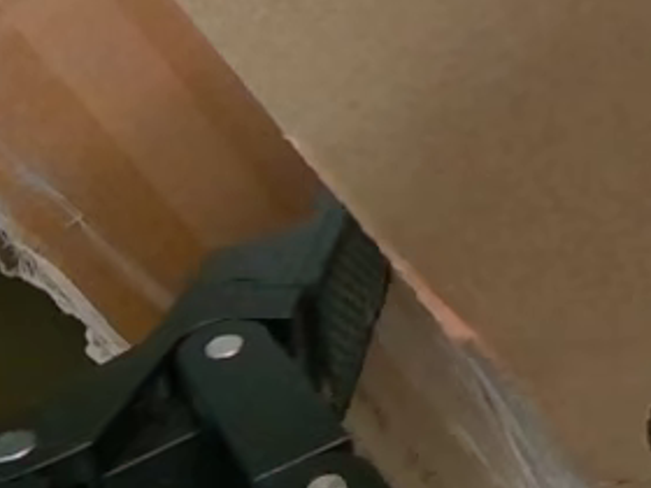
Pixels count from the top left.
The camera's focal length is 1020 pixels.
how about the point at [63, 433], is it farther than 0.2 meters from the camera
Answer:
no
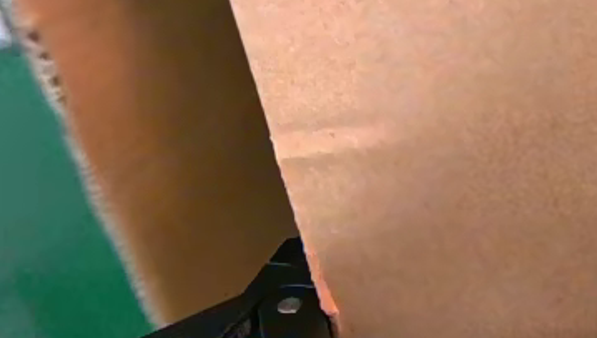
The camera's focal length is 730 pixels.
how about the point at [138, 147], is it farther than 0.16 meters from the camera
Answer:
yes
